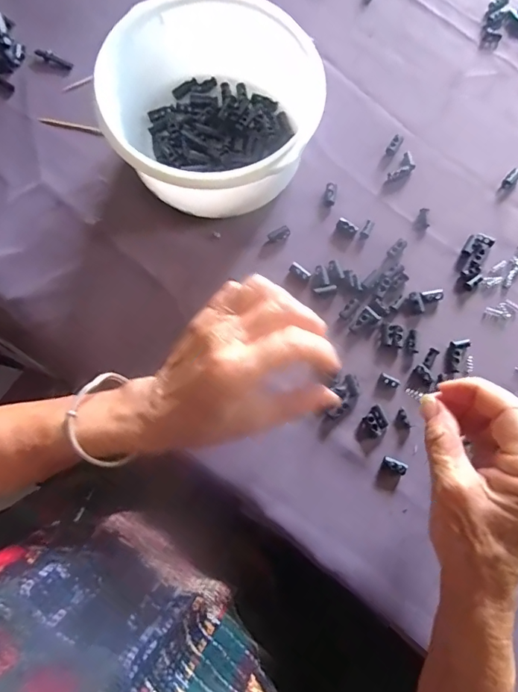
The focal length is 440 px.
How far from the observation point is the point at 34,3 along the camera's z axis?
436mm

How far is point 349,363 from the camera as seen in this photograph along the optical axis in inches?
13.93

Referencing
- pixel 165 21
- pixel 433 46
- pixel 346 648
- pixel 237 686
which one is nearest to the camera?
pixel 237 686

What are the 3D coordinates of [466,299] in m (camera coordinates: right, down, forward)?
(0.173, -0.039, 0.362)

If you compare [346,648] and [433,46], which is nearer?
[433,46]

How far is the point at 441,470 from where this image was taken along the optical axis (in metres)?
0.243

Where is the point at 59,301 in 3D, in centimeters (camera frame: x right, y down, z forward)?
(-16.3, -3.6, 37.5)

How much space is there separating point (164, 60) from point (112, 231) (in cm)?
15.2

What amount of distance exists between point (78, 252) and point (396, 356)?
27.3 cm

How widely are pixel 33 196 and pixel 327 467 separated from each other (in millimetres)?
331

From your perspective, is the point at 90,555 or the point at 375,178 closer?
the point at 90,555

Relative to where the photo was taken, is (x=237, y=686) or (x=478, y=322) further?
(x=478, y=322)

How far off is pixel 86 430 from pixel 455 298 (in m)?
0.297

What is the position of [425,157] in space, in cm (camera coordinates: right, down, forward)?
(14.9, -16.7, 38.9)

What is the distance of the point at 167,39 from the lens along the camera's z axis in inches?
14.59

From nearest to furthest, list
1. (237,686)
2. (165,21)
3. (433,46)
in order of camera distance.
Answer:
(237,686) < (165,21) < (433,46)

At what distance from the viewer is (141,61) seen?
14.68 inches

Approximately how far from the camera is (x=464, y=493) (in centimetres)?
23.3

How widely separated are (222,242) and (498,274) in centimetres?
23.5

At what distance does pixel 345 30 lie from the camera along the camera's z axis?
417 mm

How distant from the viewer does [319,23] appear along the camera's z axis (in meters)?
0.417

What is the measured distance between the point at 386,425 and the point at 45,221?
1.058 feet

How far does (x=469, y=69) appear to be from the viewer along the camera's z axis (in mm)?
408
